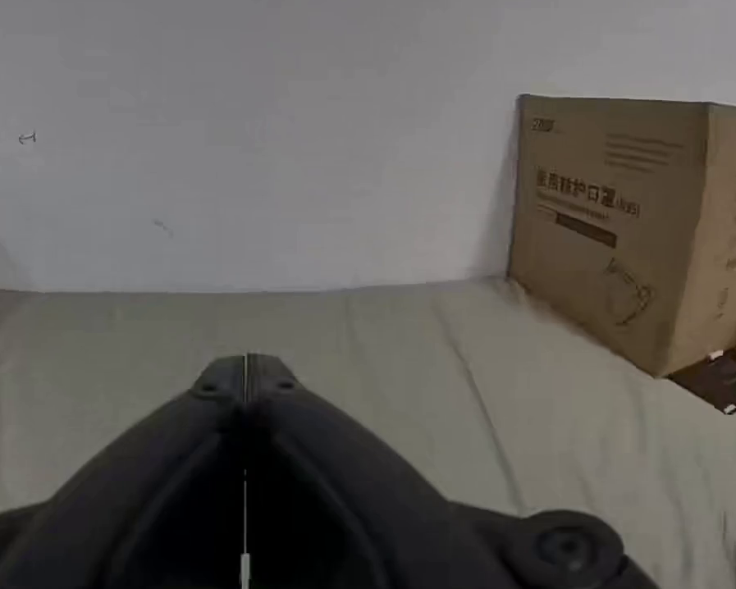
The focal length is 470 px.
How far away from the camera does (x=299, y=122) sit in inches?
39.75

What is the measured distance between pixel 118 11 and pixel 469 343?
3.419ft

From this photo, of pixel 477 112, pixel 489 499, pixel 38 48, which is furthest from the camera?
pixel 477 112

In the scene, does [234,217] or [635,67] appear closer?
[234,217]

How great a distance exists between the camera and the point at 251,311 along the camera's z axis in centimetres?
102.2

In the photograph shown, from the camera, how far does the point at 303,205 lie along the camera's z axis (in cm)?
108.8

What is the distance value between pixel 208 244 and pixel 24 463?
2.236 feet

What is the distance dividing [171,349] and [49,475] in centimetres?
37.0

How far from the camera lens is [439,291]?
1.20m

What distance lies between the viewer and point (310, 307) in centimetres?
107.1

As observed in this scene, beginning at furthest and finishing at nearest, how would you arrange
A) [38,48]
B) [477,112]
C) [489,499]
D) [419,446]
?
[477,112] → [38,48] → [419,446] → [489,499]

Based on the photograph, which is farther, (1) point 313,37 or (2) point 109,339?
(1) point 313,37

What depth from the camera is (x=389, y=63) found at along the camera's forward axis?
101.8cm

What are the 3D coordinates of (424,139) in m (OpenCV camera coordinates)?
(0.150, -0.374, 1.117)

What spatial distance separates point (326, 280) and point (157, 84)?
629 mm

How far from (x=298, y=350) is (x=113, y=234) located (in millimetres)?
529

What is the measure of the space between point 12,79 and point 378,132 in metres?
0.90

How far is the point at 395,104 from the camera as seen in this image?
106.1 centimetres

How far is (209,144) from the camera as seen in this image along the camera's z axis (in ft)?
3.17

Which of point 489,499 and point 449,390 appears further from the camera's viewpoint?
point 449,390

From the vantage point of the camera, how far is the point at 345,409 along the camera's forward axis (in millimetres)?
724

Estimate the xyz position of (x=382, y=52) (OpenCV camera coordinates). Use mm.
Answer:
(56, -559, 1004)

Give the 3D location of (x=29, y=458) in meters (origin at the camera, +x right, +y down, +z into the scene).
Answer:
(-0.419, 0.252, 0.495)
